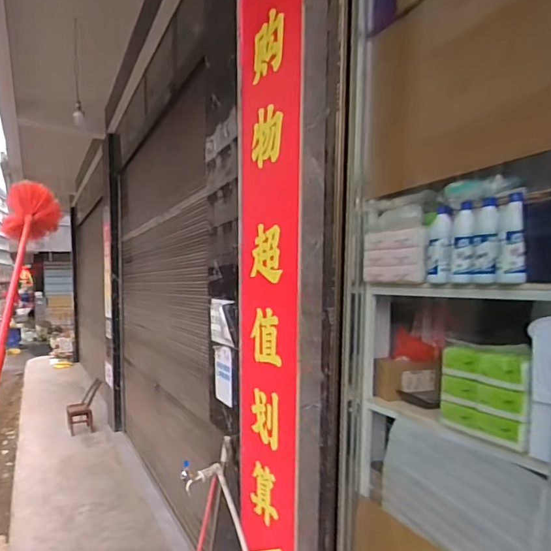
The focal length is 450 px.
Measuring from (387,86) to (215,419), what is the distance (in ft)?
5.520

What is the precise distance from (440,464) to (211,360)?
4.104ft

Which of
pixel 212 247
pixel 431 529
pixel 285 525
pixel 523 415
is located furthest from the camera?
pixel 212 247

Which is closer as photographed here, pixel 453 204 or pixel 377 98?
pixel 453 204

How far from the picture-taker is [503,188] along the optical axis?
1382 mm

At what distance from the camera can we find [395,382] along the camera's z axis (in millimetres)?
1697

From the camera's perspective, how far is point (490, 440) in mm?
1293

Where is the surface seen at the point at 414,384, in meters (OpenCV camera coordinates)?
(0.472, 0.399, 1.707)

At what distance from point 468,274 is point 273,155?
83.3 centimetres

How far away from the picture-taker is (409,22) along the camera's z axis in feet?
5.883

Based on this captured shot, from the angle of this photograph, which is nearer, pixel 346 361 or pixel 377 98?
pixel 346 361

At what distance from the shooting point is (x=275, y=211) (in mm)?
1844

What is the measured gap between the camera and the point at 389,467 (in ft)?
5.216

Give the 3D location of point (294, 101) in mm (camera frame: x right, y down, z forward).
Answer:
(46, -603, 1740)

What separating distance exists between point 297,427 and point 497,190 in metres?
0.959

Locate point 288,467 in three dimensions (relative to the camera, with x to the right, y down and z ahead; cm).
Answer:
(4.1, 73.4, 169.7)

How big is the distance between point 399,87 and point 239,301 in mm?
1008

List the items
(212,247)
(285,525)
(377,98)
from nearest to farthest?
1. (285,525)
2. (377,98)
3. (212,247)

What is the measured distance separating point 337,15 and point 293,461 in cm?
156.0

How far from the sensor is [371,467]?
1.719 m

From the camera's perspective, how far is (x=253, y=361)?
75.85 inches

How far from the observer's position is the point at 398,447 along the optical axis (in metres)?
1.549

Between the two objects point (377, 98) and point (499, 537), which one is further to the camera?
point (377, 98)
